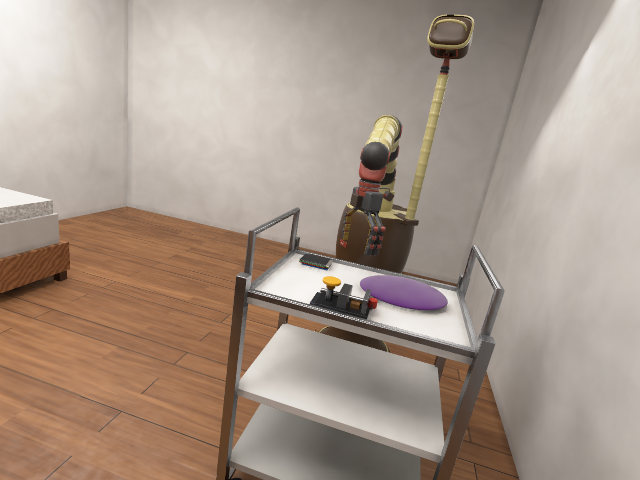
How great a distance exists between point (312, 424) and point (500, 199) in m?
2.53

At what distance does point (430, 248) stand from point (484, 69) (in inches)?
72.90

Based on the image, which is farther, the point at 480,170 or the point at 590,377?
the point at 480,170

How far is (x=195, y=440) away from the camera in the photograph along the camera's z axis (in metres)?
1.60

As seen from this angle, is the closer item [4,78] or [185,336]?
[185,336]

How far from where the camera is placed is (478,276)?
3.30 meters

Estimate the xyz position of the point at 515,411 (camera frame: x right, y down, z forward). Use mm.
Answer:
(1014, 889, 1882)

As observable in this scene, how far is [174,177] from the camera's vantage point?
15.217ft

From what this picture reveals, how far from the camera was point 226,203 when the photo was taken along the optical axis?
4.54 metres

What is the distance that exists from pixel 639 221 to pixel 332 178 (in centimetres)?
309.7

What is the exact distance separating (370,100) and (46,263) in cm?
321.6

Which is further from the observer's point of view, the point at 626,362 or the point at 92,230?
the point at 92,230

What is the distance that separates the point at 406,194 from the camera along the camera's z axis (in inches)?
155.84

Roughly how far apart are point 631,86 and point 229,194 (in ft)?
12.63

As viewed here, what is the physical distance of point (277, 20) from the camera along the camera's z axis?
386.5 centimetres

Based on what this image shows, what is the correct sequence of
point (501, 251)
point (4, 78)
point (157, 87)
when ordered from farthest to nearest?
1. point (157, 87)
2. point (4, 78)
3. point (501, 251)

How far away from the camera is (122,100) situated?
14.656 ft

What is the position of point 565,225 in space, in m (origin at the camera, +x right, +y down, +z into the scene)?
(1.215, -0.072, 1.797)

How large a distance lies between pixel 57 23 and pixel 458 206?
172.81 inches

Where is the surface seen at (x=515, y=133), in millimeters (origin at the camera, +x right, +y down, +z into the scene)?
(1697, -924, 3150)

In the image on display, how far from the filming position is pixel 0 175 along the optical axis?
10.918ft

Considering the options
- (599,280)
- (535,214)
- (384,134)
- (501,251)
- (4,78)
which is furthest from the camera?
(4,78)

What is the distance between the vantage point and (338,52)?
3.79 metres
